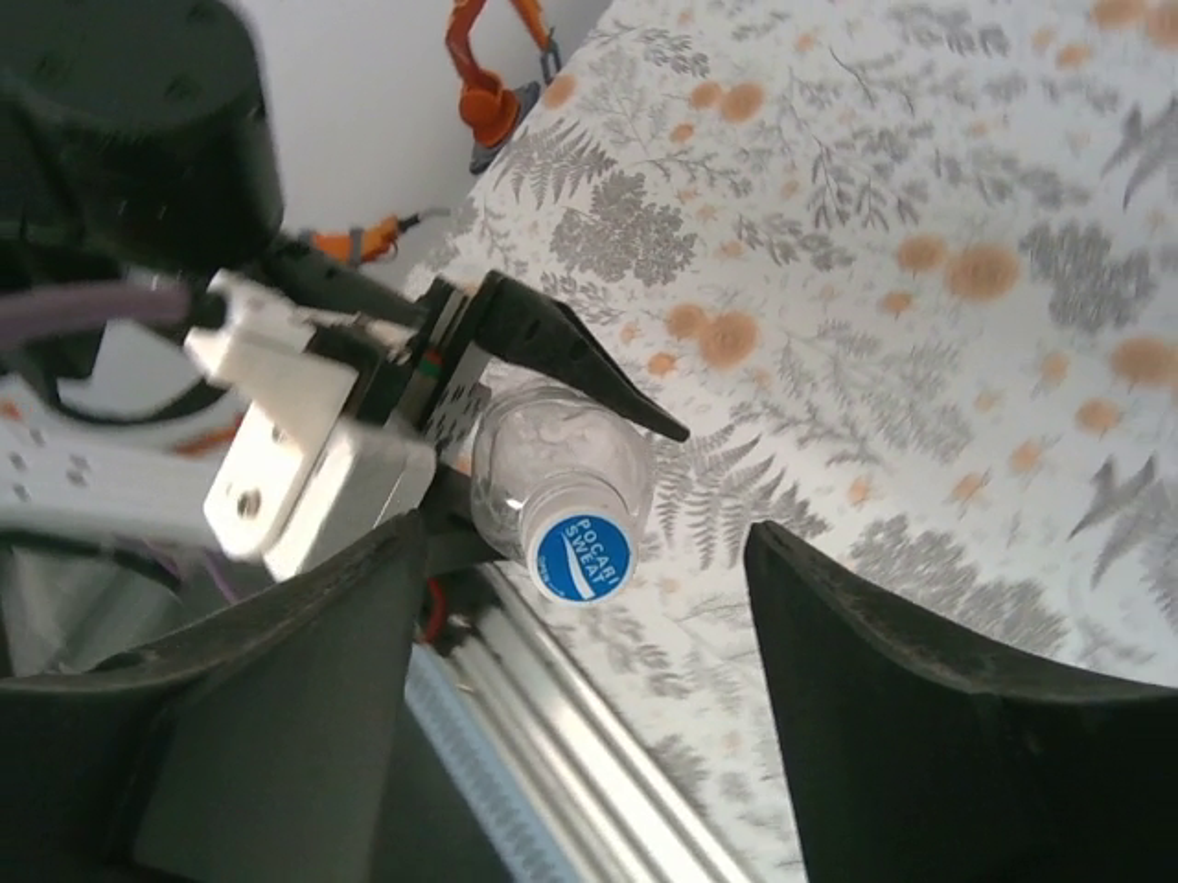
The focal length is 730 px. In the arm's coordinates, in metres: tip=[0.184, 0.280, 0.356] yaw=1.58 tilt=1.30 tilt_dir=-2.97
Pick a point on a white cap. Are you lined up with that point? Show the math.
White cap: at (578, 543)
Spot straight below the gripper: (892, 664)
Gap right in the image ~ -0.021 m
Gap up in the image ~ 0.007 m
Image right, in the arm's axes = (cos(yaw), sin(yaw)) = (cos(1.58), sin(1.58)) = (-0.009, 1.000)
Image up, in the arm's axes = (-sin(yaw), cos(yaw)) = (-1.000, -0.009)
Move = gap right * image right + gap up * image up = -0.021 * (-0.009, 1.000) + 0.007 * (-1.000, -0.009) = (-0.007, -0.021) m
New position = tip + move = (0.184, 0.280) + (-0.007, -0.021) = (0.177, 0.259) m
Distance to move = sqrt((-0.007)**2 + (-0.021)**2) = 0.022 m
Lined up (within 0.02 m)? 0.022 >= 0.02, so no
